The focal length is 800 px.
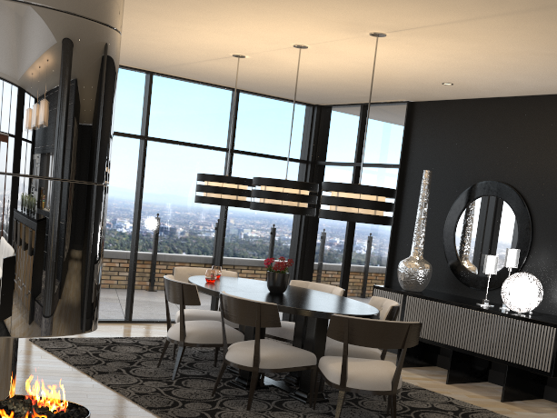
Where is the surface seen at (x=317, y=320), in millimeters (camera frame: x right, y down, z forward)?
(295, 838, 6001)

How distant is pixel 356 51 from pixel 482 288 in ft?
9.06

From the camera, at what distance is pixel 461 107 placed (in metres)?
8.32

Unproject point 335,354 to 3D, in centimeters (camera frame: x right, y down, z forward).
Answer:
(45, 113, 618)

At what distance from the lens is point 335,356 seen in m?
5.71

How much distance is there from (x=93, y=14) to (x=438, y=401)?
4595 millimetres

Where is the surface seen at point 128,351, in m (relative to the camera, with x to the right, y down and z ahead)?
(-1.36, 1.29, 7.19)

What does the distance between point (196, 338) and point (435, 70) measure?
301 centimetres

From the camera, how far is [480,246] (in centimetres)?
791

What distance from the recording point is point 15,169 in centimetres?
289

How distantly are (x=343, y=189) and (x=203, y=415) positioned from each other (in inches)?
71.6

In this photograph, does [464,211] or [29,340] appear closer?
[29,340]

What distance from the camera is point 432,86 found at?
25.6 ft

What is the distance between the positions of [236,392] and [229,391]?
2.2 inches

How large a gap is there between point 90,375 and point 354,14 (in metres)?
3.30

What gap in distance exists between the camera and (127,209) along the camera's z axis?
878 cm

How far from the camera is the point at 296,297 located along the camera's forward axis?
6.31m

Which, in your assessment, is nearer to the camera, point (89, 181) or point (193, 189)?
point (89, 181)

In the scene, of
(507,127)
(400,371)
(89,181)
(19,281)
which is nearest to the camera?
(19,281)

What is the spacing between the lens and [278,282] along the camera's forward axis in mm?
6438

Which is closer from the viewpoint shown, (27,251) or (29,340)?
(27,251)

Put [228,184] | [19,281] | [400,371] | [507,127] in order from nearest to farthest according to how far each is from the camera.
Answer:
[19,281]
[400,371]
[228,184]
[507,127]

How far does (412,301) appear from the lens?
7.78 metres
